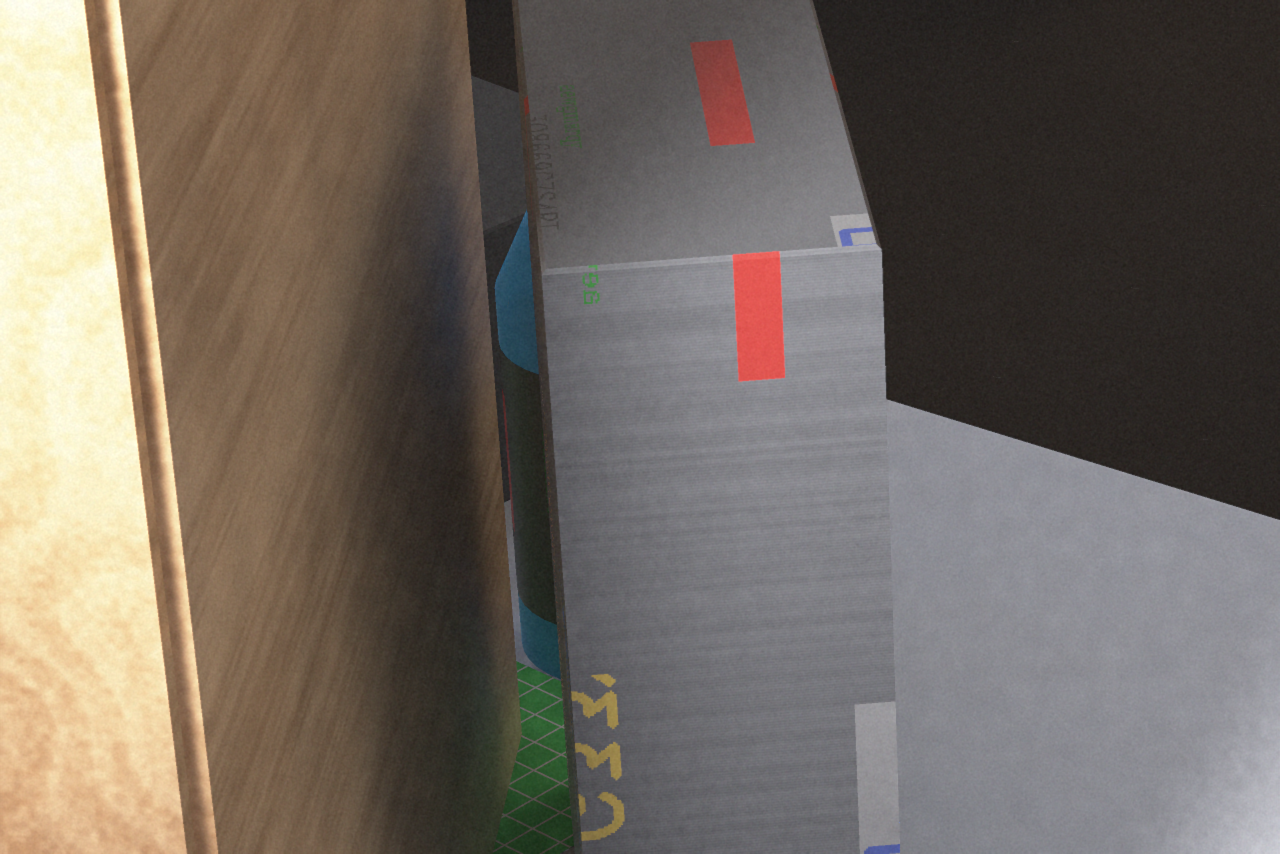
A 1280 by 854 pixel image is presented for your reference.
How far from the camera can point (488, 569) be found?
3.070 ft

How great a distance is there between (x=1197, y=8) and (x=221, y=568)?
10.816 ft

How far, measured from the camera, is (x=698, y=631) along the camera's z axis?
29.85 inches

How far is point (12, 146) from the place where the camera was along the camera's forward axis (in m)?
0.601

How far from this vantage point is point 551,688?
1.004 m

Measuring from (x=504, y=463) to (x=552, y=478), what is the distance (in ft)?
0.928

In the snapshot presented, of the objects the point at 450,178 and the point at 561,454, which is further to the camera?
the point at 450,178

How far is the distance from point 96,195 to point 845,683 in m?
0.214

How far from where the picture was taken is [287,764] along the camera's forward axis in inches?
28.07

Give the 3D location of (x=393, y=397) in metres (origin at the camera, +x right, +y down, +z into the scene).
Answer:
(-0.047, -0.006, 0.816)

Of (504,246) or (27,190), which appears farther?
(504,246)

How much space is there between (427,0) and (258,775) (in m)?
0.220

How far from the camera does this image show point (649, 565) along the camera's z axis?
2.466 feet

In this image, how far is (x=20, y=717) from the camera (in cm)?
64.4

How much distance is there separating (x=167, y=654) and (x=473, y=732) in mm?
278

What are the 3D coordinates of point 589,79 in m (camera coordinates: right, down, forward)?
(-0.010, -0.066, 0.800)

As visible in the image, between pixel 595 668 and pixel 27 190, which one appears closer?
pixel 27 190

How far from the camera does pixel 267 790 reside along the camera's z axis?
69.6 cm

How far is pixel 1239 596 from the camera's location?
1.026m

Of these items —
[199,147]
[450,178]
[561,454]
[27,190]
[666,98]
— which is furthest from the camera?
[450,178]

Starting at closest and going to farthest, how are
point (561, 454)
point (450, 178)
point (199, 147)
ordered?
point (199, 147) < point (561, 454) < point (450, 178)

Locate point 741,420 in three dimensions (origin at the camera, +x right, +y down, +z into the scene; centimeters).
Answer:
(1.8, -0.1, 74.0)

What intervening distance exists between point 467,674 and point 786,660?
0.517ft
